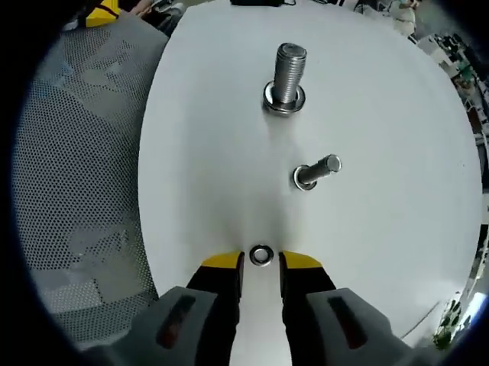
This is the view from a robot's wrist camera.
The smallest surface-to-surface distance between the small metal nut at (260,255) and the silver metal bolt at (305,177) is 5.2 cm.
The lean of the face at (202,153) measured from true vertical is 90°.
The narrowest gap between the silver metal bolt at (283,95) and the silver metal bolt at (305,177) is 4.3 cm.
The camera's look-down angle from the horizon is 83°.
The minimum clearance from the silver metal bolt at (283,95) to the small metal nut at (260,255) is 10.7 cm.
